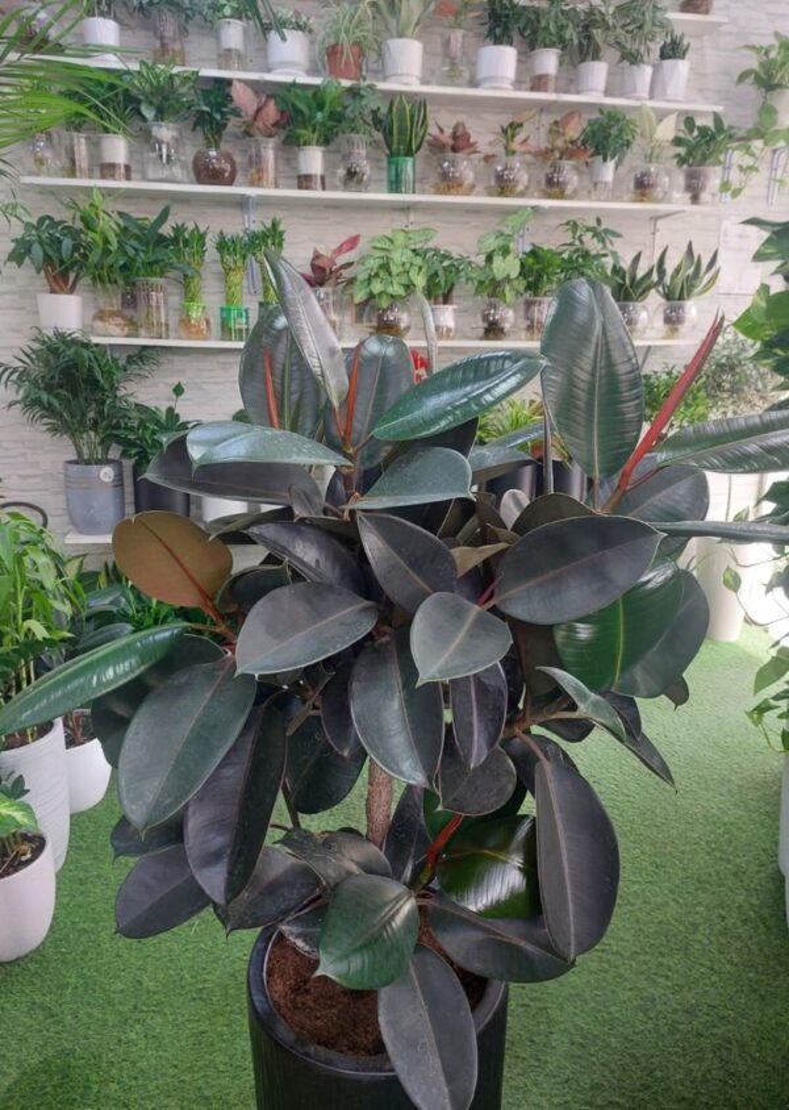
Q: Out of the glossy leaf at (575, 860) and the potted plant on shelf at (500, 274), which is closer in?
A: the glossy leaf
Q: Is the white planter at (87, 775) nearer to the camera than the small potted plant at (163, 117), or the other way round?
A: the white planter
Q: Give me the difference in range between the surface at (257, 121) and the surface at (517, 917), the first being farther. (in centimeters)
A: about 155cm
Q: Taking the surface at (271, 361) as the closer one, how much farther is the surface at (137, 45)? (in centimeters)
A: about 167cm
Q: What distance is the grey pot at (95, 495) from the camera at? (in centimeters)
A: about 297cm
